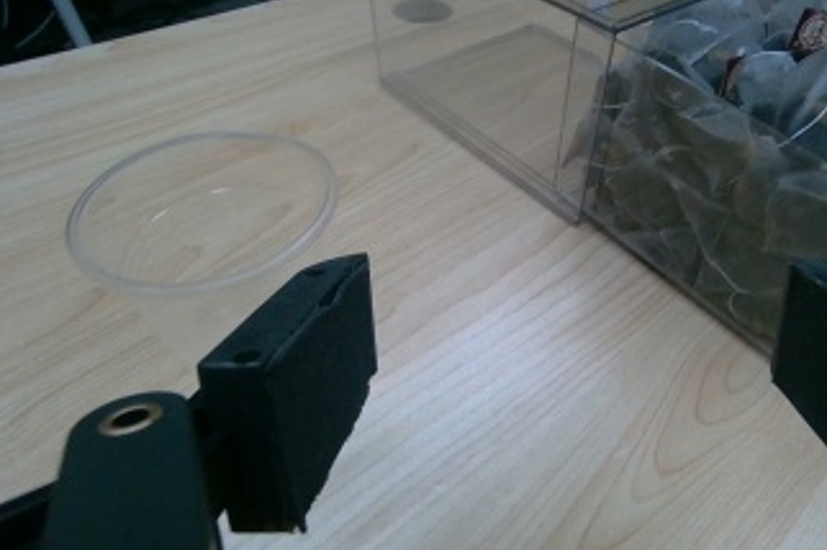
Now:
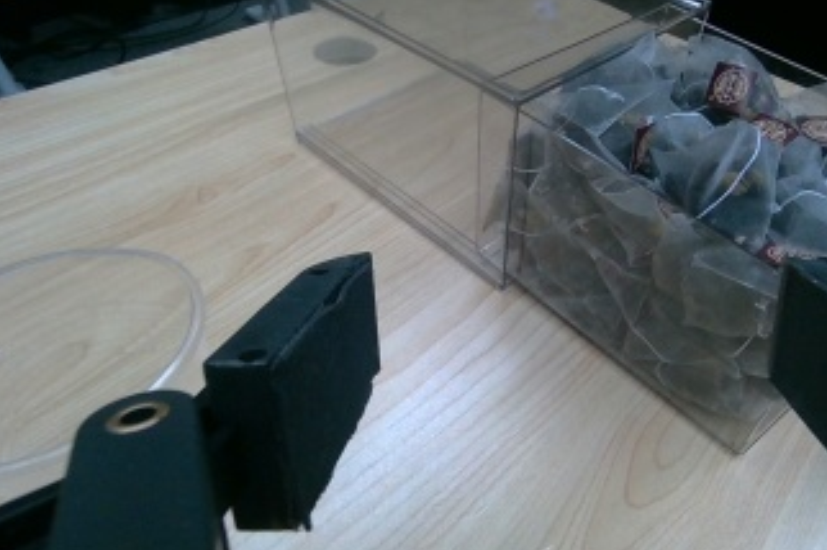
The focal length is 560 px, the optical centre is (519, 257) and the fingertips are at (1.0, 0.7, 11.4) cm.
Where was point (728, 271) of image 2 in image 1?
[815, 191]
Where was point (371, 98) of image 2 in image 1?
[452, 51]
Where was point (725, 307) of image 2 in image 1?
[809, 228]
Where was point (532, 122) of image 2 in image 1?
[627, 50]
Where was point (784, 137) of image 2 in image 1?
out of view
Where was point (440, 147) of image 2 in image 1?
[518, 97]
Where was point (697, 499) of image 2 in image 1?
[765, 422]
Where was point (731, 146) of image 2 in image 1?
[822, 77]
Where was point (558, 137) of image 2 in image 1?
[651, 65]
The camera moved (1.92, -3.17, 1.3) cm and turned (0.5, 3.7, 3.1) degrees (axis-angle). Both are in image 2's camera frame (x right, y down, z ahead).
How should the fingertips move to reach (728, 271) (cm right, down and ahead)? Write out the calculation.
In image 1: (815, 191)
Lens distortion: small
Without the rotation = (815, 191) rotated by (-0.5, -3.7, -3.1) degrees = (766, 183)
Parallax in y = 183 − 271 = -88 px
Pixels from centre = 183 − 257 = -74 px
Depth = (focal length × move down − pixels from centre × move ahead) / parallax = (560 × (-3.17) − (-74) × 1.3) / (-88) = (-1775.2 − (-96.2)) / (-88) = -1679 / (-88) = 19.1 cm
Right of the camera = (x − centre x) × depth / focal length = (728 − 519) × 19.1 / 560 = 7.1 cm
Down from the camera = (y − centre y) × depth / focal length = (271 − 257) × 19.1 / 560 = 0.5 cm
Offset = (right, down, depth) − fingertips = (7.1, 0.5, 19.1) − (1.0, 0.7, 11.4) = (6.1, -0.2, 7.7) cm
Between the fingers? no
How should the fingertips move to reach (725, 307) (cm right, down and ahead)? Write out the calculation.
In image 1: (809, 228)
Lens distortion: small
Without the rotation = (809, 228) rotated by (-0.5, -3.7, -3.1) degrees = (763, 220)
Parallax in y = 220 − 307 = -87 px
Pixels from centre = 220 − 257 = -37 px
Depth = (focal length × move down − pixels from centre × move ahead) / parallax = (560 × (-3.17) − (-37) × 1.3) / (-87) = (-1775.2 − (-48.1)) / (-87) = -1727.1 / (-87) = 19.9 cm
Right of the camera = (x − centre x) × depth / focal length = (725 − 519) × 19.9 / 560 = 7.3 cm
Down from the camera = (y − centre y) × depth / focal length = (307 − 257) × 19.9 / 560 = 1.8 cm
Offset = (right, down, depth) − fingertips = (7.3, 1.8, 19.9) − (1.0, 0.7, 11.4) = (6.3, 1.1, 8.5) cm
Between the fingers? no
